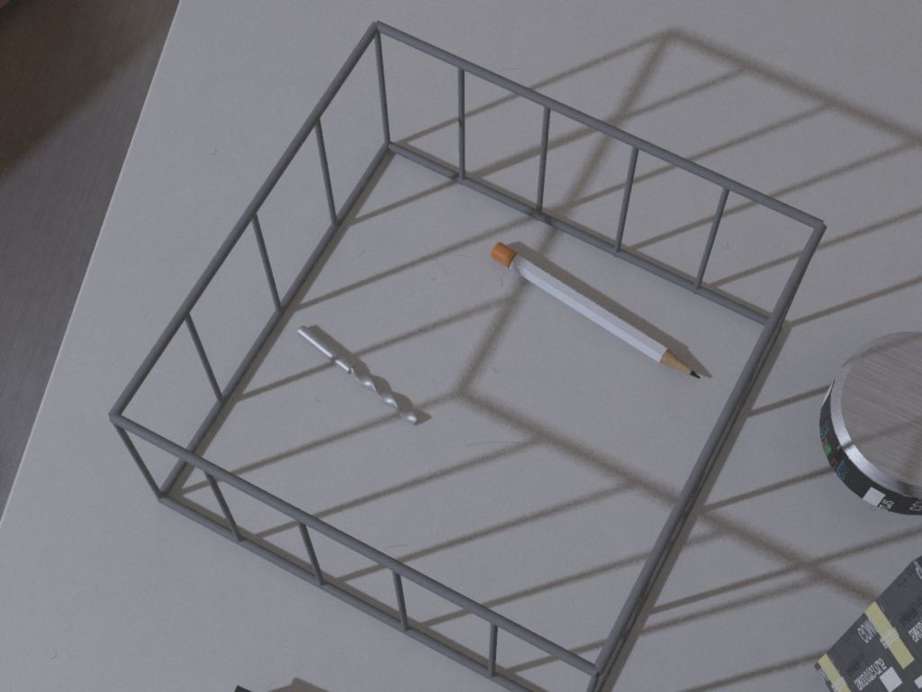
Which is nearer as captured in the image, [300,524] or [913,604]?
[913,604]

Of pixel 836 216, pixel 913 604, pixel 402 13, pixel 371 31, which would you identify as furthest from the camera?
pixel 402 13

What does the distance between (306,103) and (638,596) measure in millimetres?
360

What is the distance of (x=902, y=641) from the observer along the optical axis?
1.978 feet

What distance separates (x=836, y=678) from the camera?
69.8 centimetres

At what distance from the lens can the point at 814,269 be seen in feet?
2.631

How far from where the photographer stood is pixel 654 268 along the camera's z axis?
2.615ft

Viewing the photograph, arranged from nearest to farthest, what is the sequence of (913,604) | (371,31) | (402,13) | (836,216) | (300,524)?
(913,604) < (300,524) < (371,31) < (836,216) < (402,13)

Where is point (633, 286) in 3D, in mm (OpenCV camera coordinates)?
(89, -31, 799)

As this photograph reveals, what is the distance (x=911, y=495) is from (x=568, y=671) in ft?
0.589

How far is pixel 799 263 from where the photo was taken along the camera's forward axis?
2.221 feet

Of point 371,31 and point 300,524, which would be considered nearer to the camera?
point 300,524

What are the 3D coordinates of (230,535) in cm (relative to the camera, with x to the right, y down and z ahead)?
(-11.0, 9.1, 74.1)

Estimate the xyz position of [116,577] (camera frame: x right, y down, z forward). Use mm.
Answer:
(-164, 110, 739)

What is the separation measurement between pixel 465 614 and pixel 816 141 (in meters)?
0.320

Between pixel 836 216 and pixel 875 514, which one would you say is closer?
pixel 875 514

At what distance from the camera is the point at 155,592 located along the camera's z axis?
73.5 cm

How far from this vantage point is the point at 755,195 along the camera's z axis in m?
0.691

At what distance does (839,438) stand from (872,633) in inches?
4.98

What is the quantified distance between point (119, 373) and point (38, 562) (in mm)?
103

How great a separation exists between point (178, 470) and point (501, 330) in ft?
0.579

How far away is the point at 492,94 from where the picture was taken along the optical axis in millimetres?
847

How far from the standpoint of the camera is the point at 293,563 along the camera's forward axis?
736 millimetres
